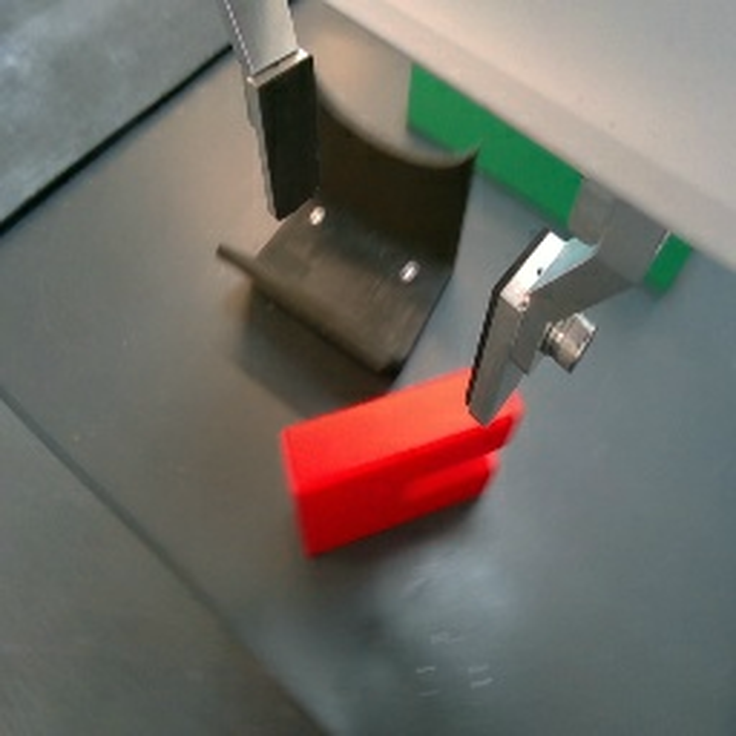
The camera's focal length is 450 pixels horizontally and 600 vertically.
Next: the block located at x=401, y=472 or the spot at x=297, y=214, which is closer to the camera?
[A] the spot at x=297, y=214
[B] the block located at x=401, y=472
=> B
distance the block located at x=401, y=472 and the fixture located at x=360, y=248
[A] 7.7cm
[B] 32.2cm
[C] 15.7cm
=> C
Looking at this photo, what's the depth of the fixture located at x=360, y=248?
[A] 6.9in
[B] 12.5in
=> B
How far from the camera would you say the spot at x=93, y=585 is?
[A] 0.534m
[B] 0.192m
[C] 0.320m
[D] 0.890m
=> B
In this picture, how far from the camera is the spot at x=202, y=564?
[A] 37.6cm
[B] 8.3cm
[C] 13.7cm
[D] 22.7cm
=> D
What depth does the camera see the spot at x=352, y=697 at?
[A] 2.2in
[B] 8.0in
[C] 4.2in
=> B
